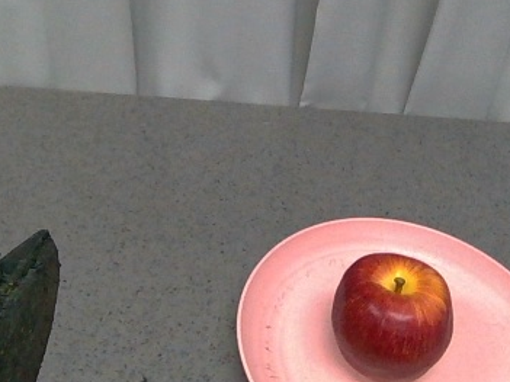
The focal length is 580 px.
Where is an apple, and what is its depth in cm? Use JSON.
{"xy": [391, 305], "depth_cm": 35.7}
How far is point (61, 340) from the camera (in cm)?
41.2
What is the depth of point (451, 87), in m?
0.682
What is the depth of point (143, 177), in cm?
57.7
